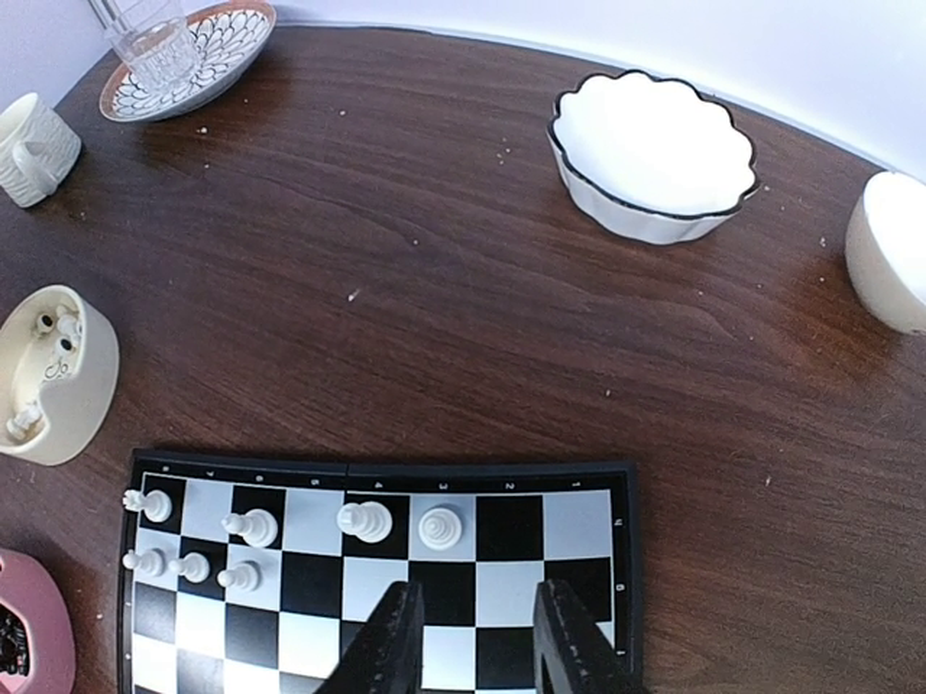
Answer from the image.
the cream bowl at pixel [886, 234] relative offset (hand frame) (centimetres; use signs: + is right and up and forward): 25.7, 5.9, 17.1
tool-frame planar gripper move to the scalloped white bowl at pixel [654, 159] (centimetres; use signs: + is right and up): 12.7, 8.0
claw tip to the board at pixel [544, 521] distance (centimetres): 13.4
forward gripper travel left to the scalloped white bowl at pixel [654, 159] (centimetres): 27.7
